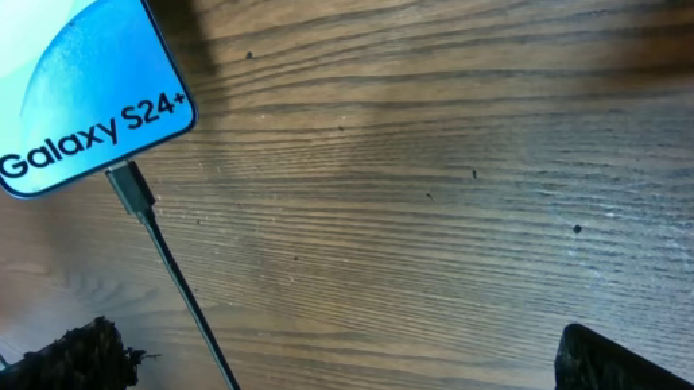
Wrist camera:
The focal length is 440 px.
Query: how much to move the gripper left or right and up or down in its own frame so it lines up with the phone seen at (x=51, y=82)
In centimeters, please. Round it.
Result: left by 11 cm, up by 4 cm
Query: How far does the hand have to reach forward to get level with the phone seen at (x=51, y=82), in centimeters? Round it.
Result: around 8 cm
